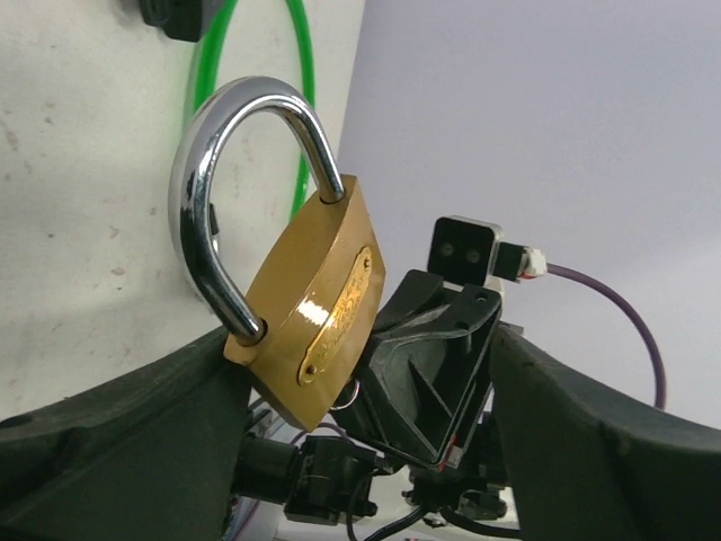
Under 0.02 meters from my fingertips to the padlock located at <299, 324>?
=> nope
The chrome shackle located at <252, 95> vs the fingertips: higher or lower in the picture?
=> higher
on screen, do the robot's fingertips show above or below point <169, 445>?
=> above
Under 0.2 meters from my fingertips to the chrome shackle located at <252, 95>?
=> yep
